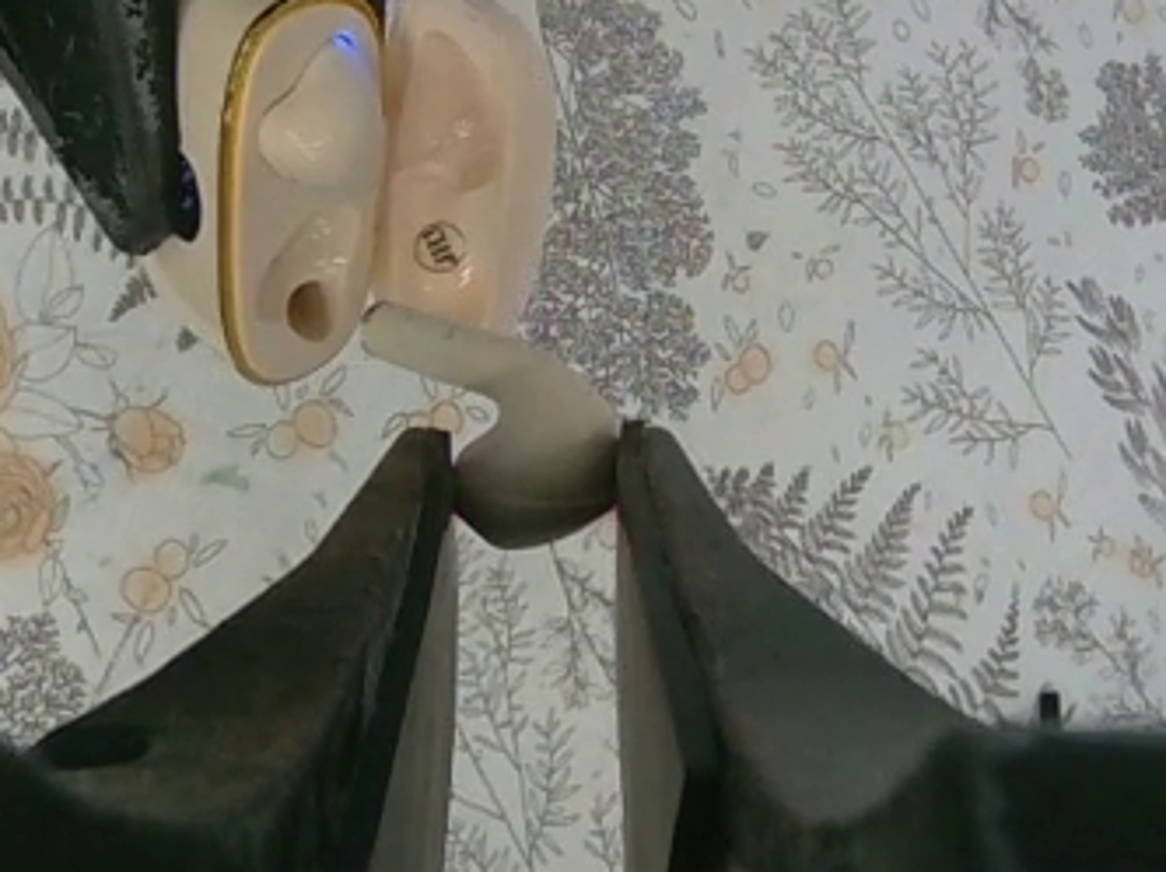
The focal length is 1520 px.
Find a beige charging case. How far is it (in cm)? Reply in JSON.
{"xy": [369, 141], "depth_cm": 17.2}
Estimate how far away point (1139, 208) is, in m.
0.503
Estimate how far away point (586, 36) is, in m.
0.447
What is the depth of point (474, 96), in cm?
17.9
